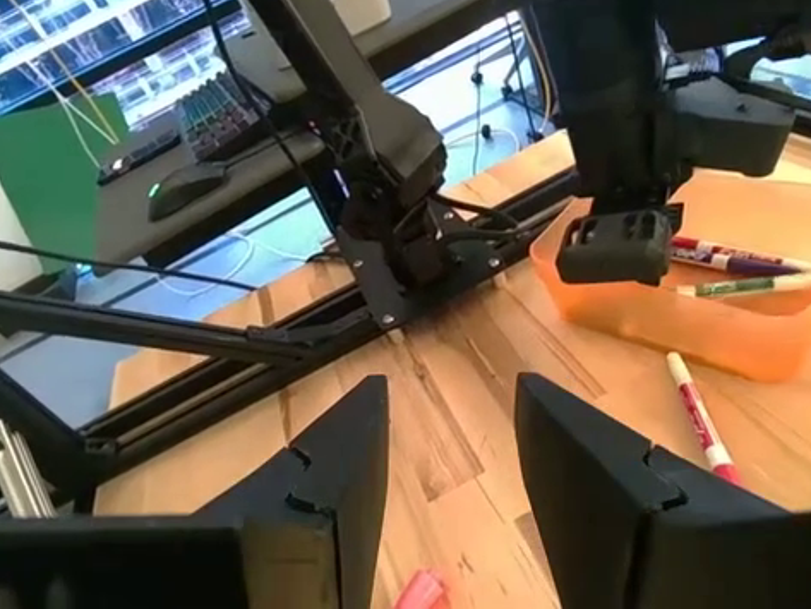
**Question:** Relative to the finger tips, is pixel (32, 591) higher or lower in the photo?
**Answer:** lower

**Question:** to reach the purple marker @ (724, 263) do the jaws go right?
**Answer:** yes

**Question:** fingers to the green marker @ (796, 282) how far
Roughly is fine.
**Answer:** about 380 mm

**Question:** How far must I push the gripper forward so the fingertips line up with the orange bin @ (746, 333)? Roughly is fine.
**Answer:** about 198 mm

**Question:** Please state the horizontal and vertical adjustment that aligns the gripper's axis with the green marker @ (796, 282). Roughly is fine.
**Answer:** right 260 mm, down 67 mm

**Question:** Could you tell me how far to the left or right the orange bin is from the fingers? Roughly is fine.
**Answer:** right 187 mm

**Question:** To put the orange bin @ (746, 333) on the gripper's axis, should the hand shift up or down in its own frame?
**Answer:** down

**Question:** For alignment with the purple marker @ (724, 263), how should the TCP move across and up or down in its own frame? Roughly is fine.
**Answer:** right 228 mm, down 63 mm

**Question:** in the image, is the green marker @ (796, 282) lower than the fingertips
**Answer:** no

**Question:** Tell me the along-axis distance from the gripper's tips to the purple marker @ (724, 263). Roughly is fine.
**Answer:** about 303 mm

